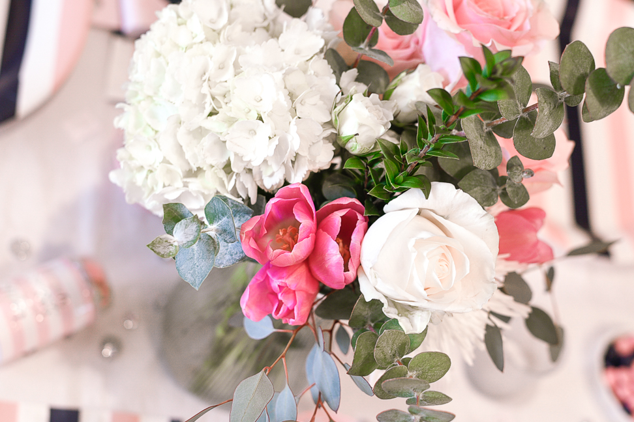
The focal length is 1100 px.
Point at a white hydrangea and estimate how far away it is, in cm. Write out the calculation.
Position in the image: (226, 101)
Edge pixels: (124, 191), (324, 17)
Size in pixels = √((324 - 124)² + (191 - 17)²) = 265 px
Physical size ≈ 13.4 cm
Depth = focal length × physical size / size in pixels = 1100 × 13.4 / 265 = 55.6 cm
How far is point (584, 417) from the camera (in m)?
0.819
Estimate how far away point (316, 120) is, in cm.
54.5
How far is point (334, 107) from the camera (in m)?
0.550
